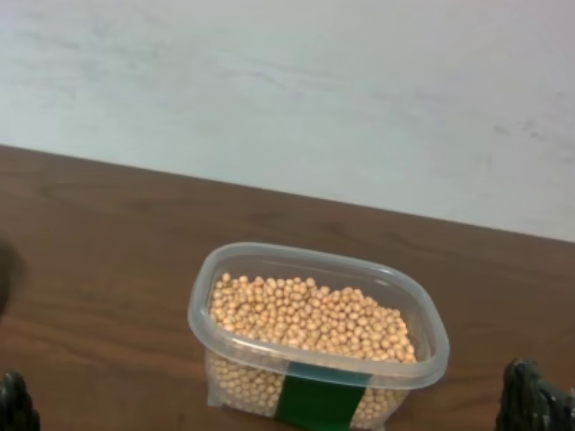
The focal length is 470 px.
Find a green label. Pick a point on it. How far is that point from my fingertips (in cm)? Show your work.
Where the fingertips would meet: at (256, 425), depth ~ 9.5 cm
Green label: at (317, 403), depth ~ 27.8 cm
Forward = object depth - fingertip depth = 27.8 - 9.5 = 18.3 cm
Right of the fingertips ~ 3.6 cm
Down from the fingertips ~ 5.4 cm
Total distance = sqrt(forward**2 + right**2 + down**2) = sqrt(18.3**2 + 3.6**2 + 5.4**2) = 19.4 cm
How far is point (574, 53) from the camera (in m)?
0.53
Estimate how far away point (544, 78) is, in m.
0.54
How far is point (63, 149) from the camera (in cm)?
60.0
